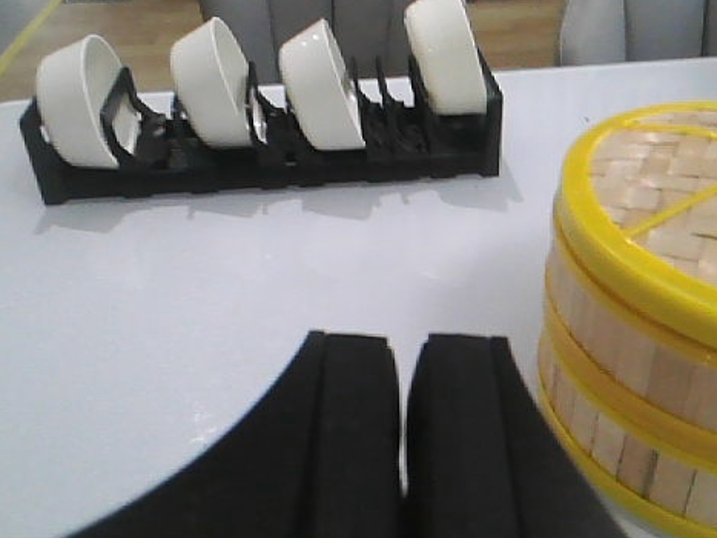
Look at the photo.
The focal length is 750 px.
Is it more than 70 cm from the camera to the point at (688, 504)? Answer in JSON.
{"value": false}

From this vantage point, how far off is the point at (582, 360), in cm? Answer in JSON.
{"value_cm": 38.7}

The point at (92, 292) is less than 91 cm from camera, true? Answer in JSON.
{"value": true}

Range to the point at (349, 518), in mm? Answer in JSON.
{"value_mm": 79}

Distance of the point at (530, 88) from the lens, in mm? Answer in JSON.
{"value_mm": 818}

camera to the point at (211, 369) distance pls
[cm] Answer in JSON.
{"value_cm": 50.0}

